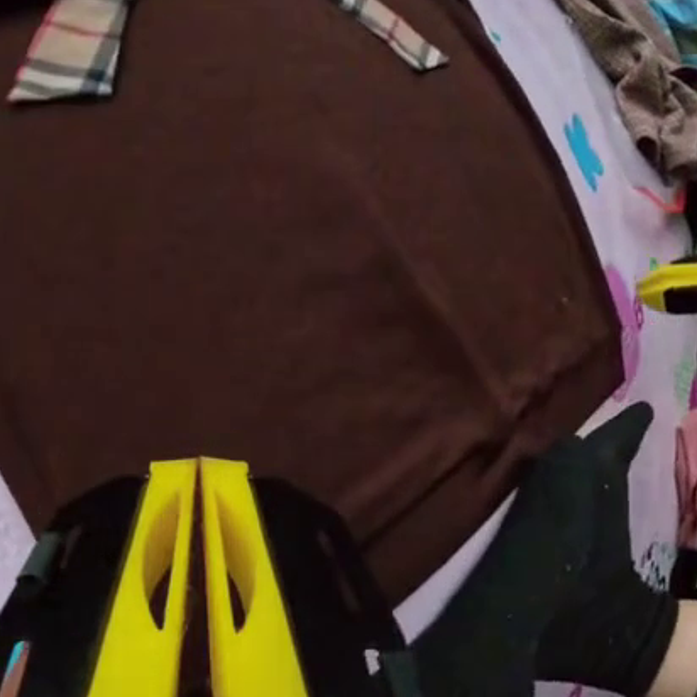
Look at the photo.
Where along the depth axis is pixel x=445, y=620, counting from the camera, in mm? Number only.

307

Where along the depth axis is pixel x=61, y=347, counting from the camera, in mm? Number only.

190

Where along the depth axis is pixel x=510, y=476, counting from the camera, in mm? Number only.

363

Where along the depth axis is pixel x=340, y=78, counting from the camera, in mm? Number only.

305

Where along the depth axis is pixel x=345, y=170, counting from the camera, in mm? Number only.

293

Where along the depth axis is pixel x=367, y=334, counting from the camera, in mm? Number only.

290

